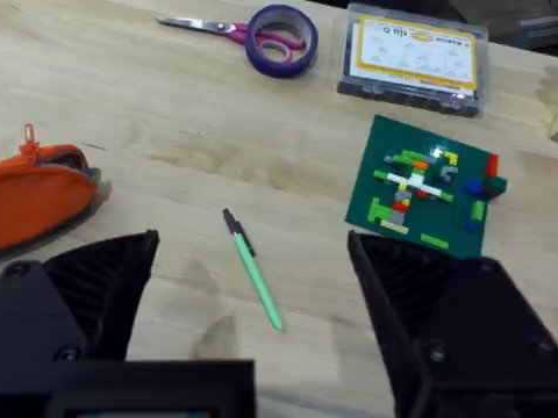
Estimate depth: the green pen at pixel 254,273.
About 46.1 centimetres
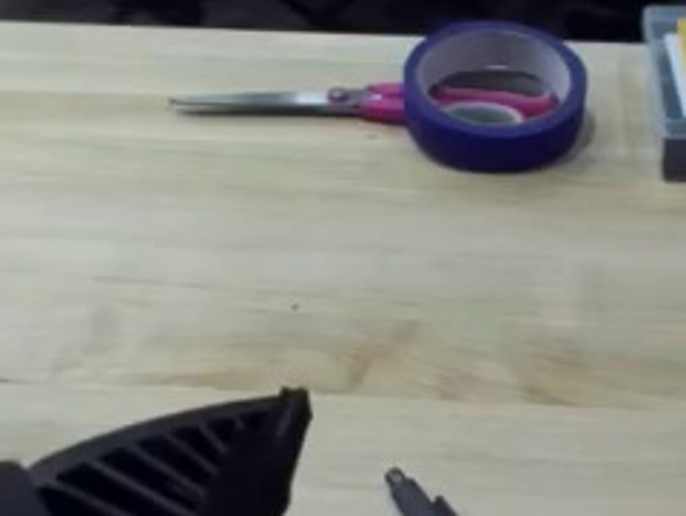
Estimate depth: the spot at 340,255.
About 48.4 centimetres
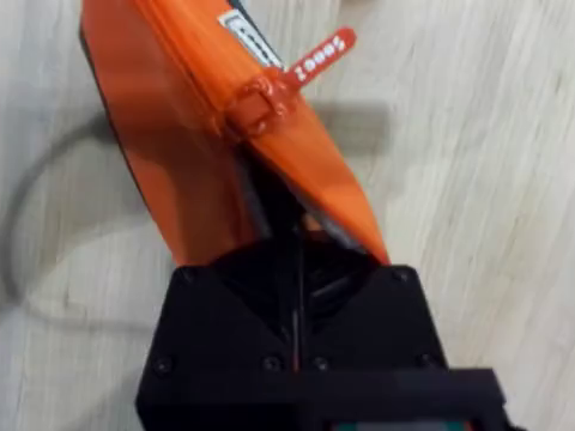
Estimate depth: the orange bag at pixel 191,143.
About 19.2 centimetres
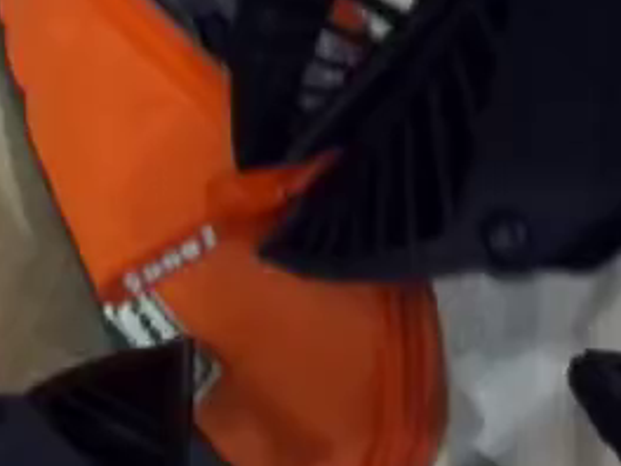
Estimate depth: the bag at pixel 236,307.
About 20.4 centimetres
